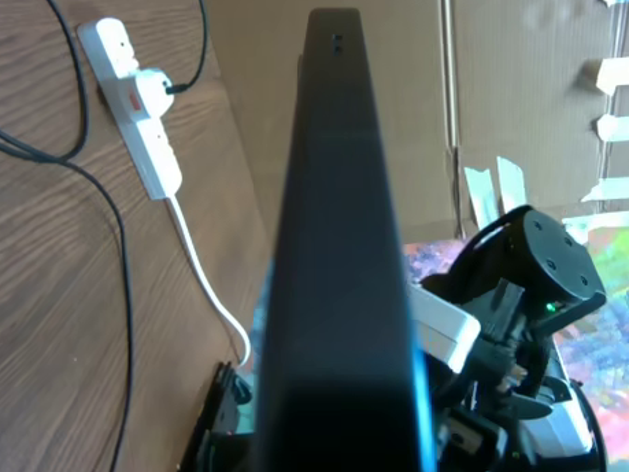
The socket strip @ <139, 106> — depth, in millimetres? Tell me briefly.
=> The socket strip @ <139, 106> appears at a camera distance of 501 mm.
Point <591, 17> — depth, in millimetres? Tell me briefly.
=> Point <591, 17> appears at a camera distance of 767 mm.
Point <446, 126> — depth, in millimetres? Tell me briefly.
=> Point <446, 126> appears at a camera distance of 891 mm.
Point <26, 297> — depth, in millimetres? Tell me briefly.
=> Point <26, 297> appears at a camera distance of 375 mm.
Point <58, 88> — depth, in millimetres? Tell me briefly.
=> Point <58, 88> appears at a camera distance of 443 mm.
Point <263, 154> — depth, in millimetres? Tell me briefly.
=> Point <263, 154> appears at a camera distance of 969 mm.
